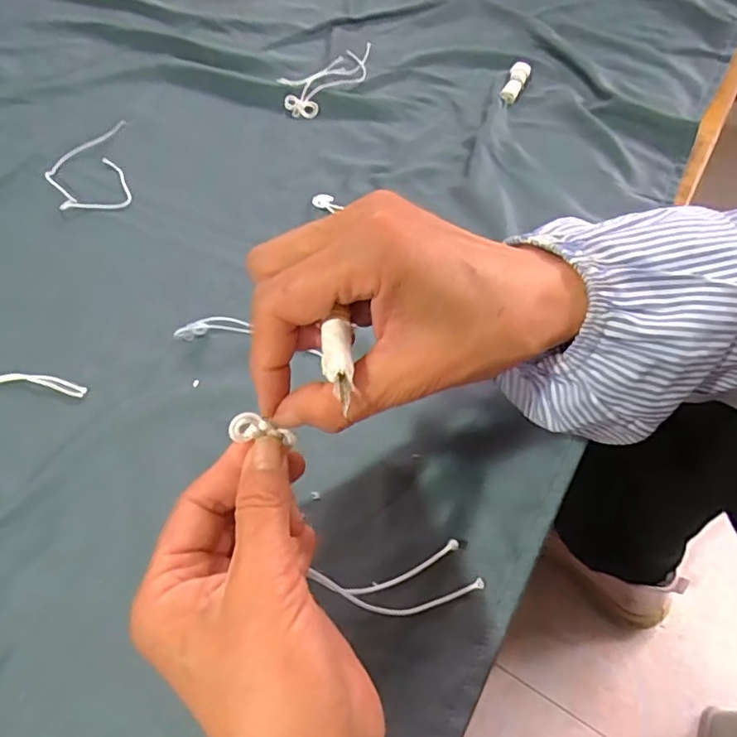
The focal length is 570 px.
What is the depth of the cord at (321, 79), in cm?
62.4
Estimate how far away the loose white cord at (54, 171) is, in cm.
53.7
